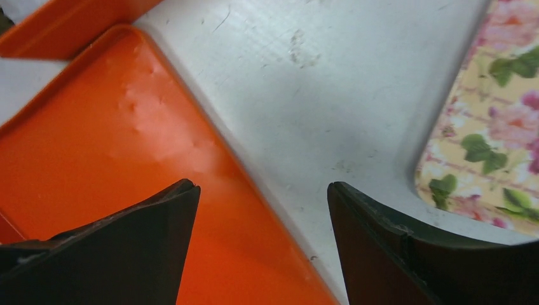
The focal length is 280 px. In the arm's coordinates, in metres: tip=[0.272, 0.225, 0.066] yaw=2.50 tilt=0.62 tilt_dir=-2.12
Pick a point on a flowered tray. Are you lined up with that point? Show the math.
Flowered tray: pixel (478, 168)
Where the gripper would land if lowered straight down: (268, 157)
Offset right in the picture: about 0.151 m
Offset up in the picture: about -0.005 m
Picture right, in the arm's axes = (cos(yaw), sin(yaw)) = (cos(2.50), sin(2.50)) = (-0.801, 0.598)
Picture up, in the arm's axes = (-sin(yaw), cos(yaw)) = (-0.598, -0.801)
Move = offset right * picture right + offset up * picture up = 0.151 * (-0.801, 0.598) + (-0.005) * (-0.598, -0.801) = (-0.118, 0.094) m
Target = tip + move = (0.272, 0.225) + (-0.118, 0.094) = (0.154, 0.319) m
Distance to move = sqrt((-0.118)^2 + 0.094^2) = 0.151 m
Lined up (within 0.02 m)? 0.151 >= 0.02, so no
